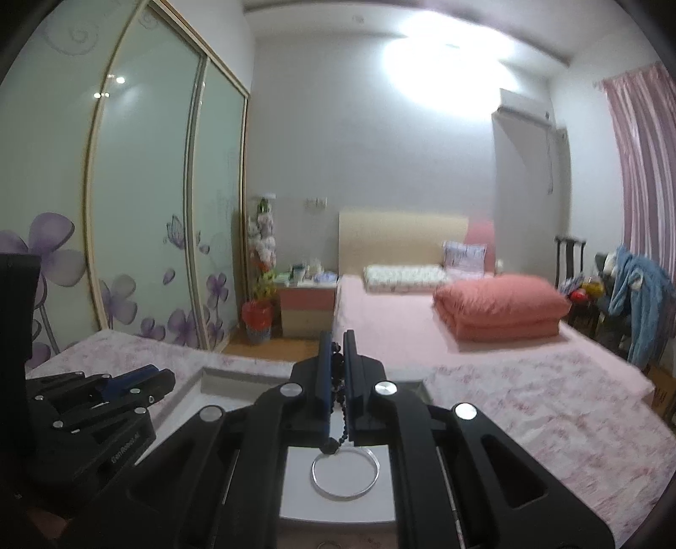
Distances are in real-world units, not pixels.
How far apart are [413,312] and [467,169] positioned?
158.6 centimetres

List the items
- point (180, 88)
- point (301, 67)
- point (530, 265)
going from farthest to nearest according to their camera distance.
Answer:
point (530, 265) → point (301, 67) → point (180, 88)

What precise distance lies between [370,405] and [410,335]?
1.22 metres

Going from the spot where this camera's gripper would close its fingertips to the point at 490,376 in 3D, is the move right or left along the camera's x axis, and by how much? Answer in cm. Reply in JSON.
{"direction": "right", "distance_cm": 26.1}

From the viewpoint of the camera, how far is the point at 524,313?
3.338 feet

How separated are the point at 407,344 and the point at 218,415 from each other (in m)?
1.16

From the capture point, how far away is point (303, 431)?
6.6 cm

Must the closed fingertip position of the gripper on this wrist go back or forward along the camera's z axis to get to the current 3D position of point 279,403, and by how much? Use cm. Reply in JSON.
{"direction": "back", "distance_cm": 5.8}

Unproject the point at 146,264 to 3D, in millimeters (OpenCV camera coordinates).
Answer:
(-976, -56, 1073)

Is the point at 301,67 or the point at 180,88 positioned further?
the point at 301,67

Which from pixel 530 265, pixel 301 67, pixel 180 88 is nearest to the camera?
pixel 180 88

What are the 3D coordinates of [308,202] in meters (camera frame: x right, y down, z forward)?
(-0.253, -0.652, 2.240)

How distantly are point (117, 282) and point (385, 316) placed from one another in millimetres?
1406

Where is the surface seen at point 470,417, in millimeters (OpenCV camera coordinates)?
(40, 43, 62)

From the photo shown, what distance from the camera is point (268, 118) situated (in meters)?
2.08

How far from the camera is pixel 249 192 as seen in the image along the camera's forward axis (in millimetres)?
2232

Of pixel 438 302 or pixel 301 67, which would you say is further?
pixel 301 67

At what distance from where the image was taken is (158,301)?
1168 mm

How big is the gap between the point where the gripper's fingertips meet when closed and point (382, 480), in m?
0.19

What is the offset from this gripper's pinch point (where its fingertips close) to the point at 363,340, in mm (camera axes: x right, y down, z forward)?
(123, 264, 1060)

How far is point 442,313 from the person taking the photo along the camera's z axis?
1.40 meters

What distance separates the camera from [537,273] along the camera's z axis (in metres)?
2.24

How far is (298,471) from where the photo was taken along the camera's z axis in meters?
0.21

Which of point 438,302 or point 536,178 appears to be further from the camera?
point 536,178

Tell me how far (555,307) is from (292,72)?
9.416 feet

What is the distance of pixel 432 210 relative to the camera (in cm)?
220.1

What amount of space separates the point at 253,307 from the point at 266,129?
1642 millimetres
